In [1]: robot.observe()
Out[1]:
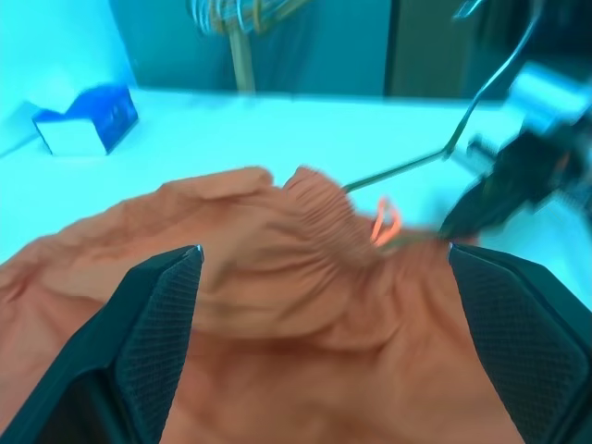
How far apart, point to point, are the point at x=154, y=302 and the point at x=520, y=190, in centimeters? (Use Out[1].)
Just about 27.7 cm.

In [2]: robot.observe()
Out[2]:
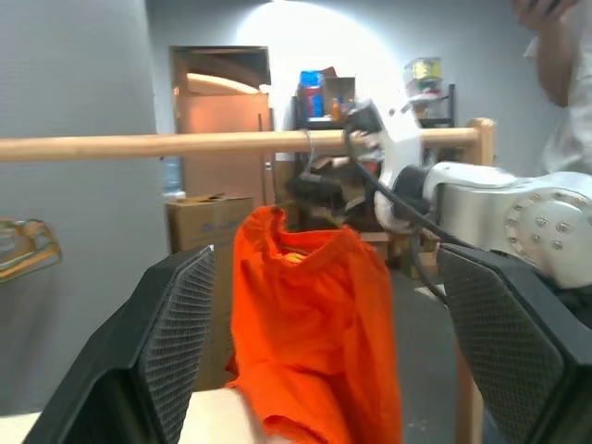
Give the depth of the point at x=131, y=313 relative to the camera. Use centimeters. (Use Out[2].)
It's roughly 6.8 cm from the lens.

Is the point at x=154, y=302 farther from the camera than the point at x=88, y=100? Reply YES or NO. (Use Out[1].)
NO

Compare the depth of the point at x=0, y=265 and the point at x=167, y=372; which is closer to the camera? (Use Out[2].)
The point at x=167, y=372 is in front.

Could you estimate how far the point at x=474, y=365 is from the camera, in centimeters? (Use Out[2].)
Close to 8.5 cm.

